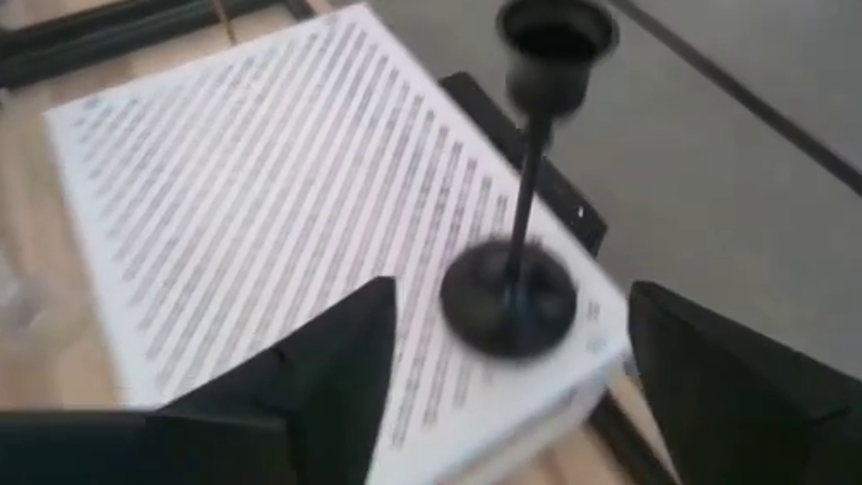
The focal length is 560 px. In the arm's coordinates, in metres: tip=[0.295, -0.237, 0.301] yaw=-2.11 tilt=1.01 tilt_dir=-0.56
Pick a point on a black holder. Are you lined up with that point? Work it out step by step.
Black holder: at (508, 288)
Going straight down, the gripper lands at: (474, 480)
Error right in the picture ≈ 0.016 m
Error up in the picture ≈ 0.078 m
Picture right, in the arm's axes = (cos(yaw), sin(yaw)) = (cos(-2.11), sin(-2.11)) = (-0.513, -0.858)
Picture up, in the arm's axes = (-sin(yaw), cos(yaw)) = (0.858, -0.513)
Move = error right × picture right + error up × picture up = 0.016 × (-0.513, -0.858) + 0.078 × (0.858, -0.513) = (0.059, -0.054) m
Goal = tip + move = (0.295, -0.237) + (0.059, -0.054) = (0.354, -0.291) m
Length of the move = √(0.059² + (-0.054)²) = 0.080 m
Lined up (within 0.02 m)? 0.080 ≥ 0.02, so no
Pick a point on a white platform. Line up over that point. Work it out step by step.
White platform: at (280, 170)
Going straight down, the gripper lands at: (474, 480)
Error right in the picture ≈ -0.111 m
Error up in the picture ≈ 0.163 m
Picture right, in the arm's axes = (cos(yaw), sin(yaw)) = (cos(-2.11), sin(-2.11)) = (-0.513, -0.858)
Picture up, in the arm's axes = (-sin(yaw), cos(yaw)) = (0.858, -0.513)
Move = error right × picture right + error up × picture up = -0.111 × (-0.513, -0.858) + 0.163 × (0.858, -0.513) = (0.197, 0.012) m
Goal = tip + move = (0.295, -0.237) + (0.197, 0.012) = (0.492, -0.225) m
Length of the move = √(0.197² + 0.012²) = 0.197 m
Lined up before moving (within 0.02 m)? 0.197 ≥ 0.02, so no
